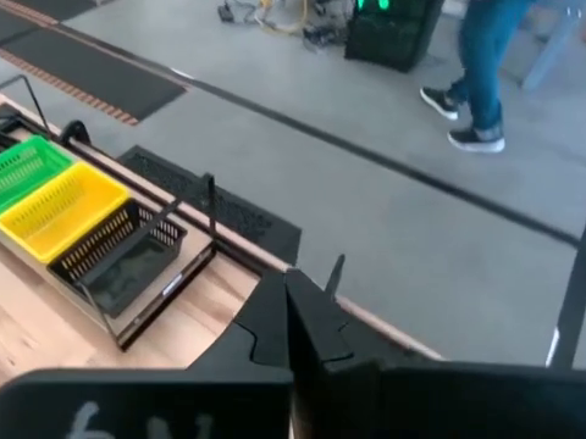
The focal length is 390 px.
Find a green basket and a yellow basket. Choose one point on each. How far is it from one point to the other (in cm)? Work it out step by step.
Green basket: pixel (1, 181), depth ~ 64.1 cm
Yellow basket: pixel (60, 211), depth ~ 61.5 cm
Difference in the image plane ~ 12.1 cm
Depth difference = 64.1 - 61.5 = 2.6 cm
Total distance = sqrt(difference in the image plane**2 + depth difference**2) = sqrt(12.1**2 + 2.6**2) = 12.4 cm
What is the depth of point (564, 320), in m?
1.506
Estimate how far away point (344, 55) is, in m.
2.840
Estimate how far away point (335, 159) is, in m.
2.109
